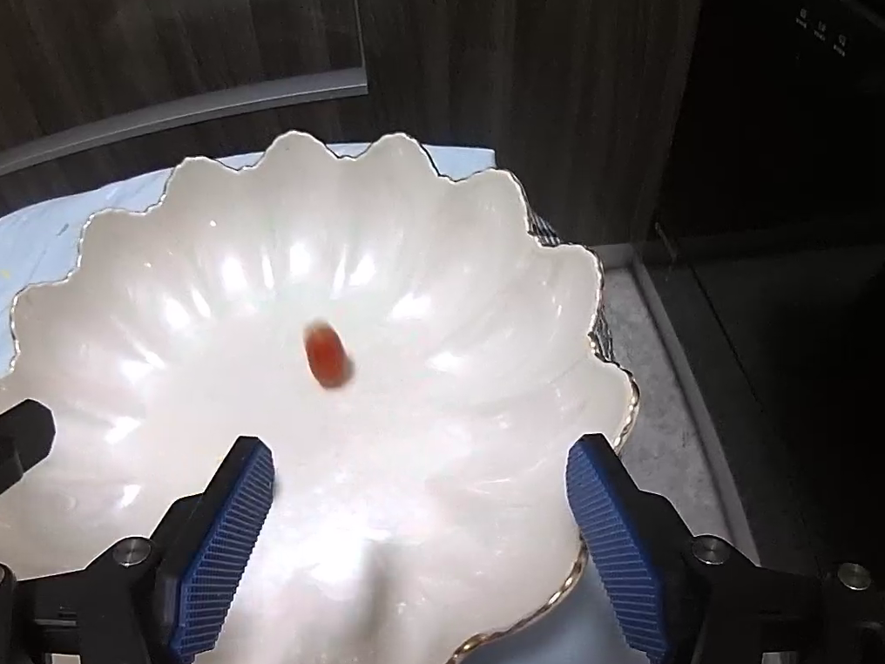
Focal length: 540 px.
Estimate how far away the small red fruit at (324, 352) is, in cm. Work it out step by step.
Actual span ≈ 3.4 cm
Opposite edges: (310, 325), (342, 387)
Span in pixels = √((342 - 310)² + (387 - 325)²) = 70 px
Distance = focal length × actual span / span in pixels = 540 × 3.4 / 70 = 26.2 cm
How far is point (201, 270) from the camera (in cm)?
29.3
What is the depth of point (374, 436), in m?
0.236
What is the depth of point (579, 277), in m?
0.208
